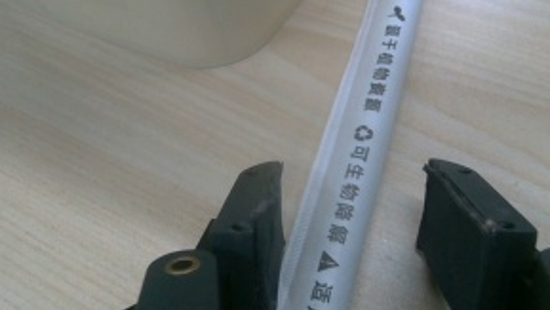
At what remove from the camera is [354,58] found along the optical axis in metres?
0.138

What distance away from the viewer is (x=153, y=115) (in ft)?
0.460

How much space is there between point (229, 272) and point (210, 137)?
67 millimetres

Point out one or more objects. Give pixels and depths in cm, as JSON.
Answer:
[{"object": "straw", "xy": [360, 135], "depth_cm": 12.1}]

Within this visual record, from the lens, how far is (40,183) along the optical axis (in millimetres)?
135

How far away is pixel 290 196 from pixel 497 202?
0.195 feet

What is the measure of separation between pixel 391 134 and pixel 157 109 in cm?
7.7

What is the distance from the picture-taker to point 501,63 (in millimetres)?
129

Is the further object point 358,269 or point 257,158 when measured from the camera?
point 257,158

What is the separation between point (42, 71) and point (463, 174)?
0.147 metres

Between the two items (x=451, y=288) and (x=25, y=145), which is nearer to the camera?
(x=451, y=288)

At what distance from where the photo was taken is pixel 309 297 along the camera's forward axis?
0.088 meters

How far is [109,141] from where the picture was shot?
13.8 cm

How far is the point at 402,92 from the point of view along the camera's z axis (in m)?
0.129

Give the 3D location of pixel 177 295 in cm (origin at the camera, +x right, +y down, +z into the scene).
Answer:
(-1.4, 2.0, 6.1)

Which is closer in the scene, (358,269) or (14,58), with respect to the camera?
(358,269)

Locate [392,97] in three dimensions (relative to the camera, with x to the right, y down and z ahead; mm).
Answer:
(37, -18, 125)

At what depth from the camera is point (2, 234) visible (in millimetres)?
128
